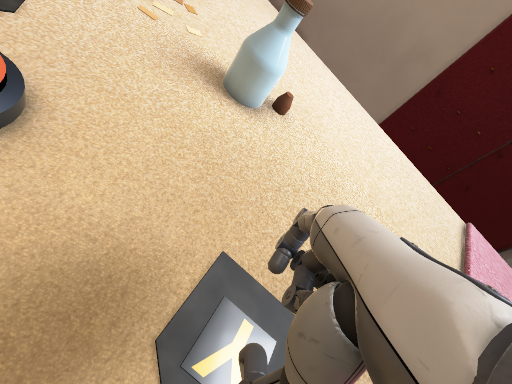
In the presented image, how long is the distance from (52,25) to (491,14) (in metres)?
2.17

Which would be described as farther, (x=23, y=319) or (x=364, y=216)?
(x=23, y=319)

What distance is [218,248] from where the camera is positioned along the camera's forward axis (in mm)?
290

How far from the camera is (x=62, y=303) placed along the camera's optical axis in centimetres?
19.2

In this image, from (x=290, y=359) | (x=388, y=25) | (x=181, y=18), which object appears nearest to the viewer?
(x=290, y=359)

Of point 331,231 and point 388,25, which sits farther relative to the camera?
point 388,25

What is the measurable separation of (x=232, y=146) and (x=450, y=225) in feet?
2.43

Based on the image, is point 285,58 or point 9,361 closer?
point 9,361

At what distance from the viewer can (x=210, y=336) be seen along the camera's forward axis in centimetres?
23.1

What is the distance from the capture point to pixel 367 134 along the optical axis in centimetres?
80.7

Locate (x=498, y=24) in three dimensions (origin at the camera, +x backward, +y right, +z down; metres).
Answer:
(-1.486, 1.416, -0.978)

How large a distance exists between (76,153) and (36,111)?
60 millimetres

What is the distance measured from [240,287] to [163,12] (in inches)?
21.91

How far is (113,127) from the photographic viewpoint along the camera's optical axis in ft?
0.99

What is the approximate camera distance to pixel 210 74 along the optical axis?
0.49 metres

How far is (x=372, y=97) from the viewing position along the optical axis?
2003 mm

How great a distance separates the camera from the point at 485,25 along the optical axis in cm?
151.9

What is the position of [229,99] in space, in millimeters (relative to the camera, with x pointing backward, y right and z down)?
(-476, -50, -173)

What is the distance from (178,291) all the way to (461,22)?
221.7cm

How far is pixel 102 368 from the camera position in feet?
0.60

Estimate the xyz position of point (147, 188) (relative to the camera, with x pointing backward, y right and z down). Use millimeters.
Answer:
(-283, -121, -4)

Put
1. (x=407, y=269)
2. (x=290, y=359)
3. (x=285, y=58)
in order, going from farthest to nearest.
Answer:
(x=285, y=58) → (x=290, y=359) → (x=407, y=269)

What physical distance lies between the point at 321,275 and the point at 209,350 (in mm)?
128
